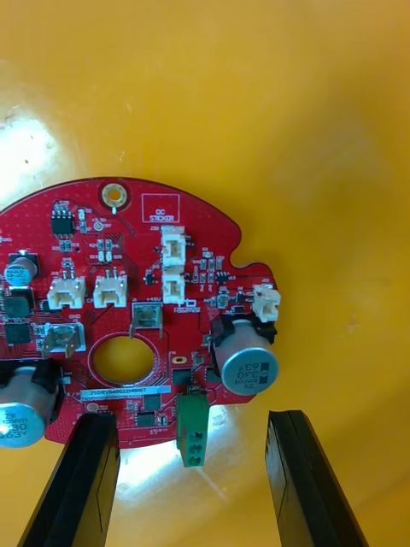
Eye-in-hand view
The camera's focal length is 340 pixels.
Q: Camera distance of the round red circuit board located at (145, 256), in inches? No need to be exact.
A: roughly 4in
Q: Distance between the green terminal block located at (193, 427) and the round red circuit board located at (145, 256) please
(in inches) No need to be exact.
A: roughly 2in
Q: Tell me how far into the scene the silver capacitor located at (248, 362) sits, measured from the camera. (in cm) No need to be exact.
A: roughly 9cm
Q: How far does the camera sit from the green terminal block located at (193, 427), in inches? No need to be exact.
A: roughly 4in
